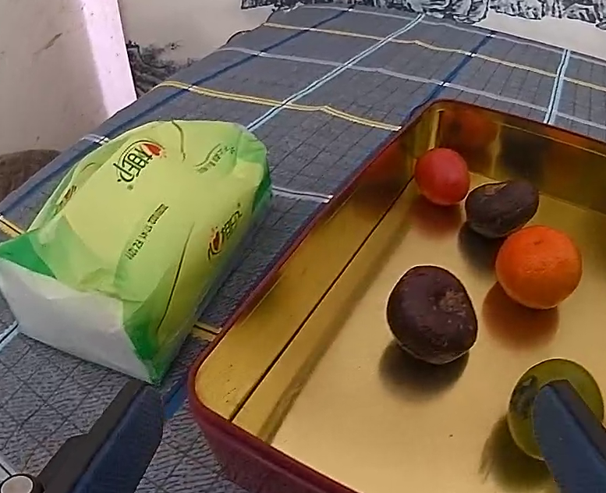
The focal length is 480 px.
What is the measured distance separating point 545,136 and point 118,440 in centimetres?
27.0

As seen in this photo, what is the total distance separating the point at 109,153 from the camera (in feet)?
0.675

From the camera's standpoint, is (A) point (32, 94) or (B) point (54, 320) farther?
(A) point (32, 94)

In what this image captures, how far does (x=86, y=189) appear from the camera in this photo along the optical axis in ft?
0.622

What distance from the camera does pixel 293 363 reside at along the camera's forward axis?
0.200 meters

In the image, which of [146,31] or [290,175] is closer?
[290,175]

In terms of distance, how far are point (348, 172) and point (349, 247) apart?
90mm

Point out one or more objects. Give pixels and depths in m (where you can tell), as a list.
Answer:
- green tissue pack (134,236): 0.185 m
- green fruit (568,375)
- red fruit (442,176): 0.260 m

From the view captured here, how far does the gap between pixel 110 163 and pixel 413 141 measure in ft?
0.550

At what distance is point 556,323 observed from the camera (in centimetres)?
20.6

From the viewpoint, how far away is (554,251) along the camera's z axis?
194 millimetres

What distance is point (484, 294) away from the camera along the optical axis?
22.5 centimetres

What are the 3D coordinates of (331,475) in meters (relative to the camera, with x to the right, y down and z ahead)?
(0.009, 0.084, 0.163)

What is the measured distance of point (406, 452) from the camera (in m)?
0.168

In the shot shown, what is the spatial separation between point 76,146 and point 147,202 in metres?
0.218

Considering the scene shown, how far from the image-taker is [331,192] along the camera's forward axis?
293 mm

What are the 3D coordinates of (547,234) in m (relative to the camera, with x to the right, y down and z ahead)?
(0.112, -0.006, 0.201)

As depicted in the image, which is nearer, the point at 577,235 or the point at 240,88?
the point at 577,235
